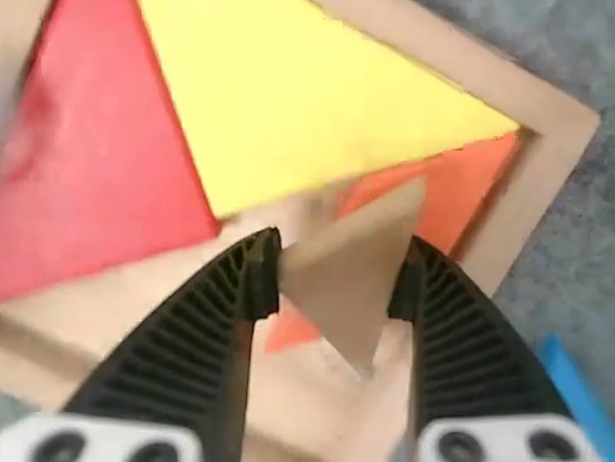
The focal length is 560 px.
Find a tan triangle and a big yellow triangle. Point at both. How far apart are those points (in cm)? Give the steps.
Tan triangle: at (338, 273), depth ≈ 11.2 cm
Big yellow triangle: at (294, 103), depth ≈ 11.8 cm
Gap across the image ≈ 3.5 cm
Depth gap = 11.8 - 11.2 = 0.6 cm
Distance = √(gap across the image² + depth gap²) = √(3.5² + 0.6²) = 3.6 cm
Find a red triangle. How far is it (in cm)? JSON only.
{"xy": [93, 188], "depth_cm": 12.1}
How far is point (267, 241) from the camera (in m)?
0.11
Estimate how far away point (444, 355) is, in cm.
9.0
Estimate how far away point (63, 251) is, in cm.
12.4
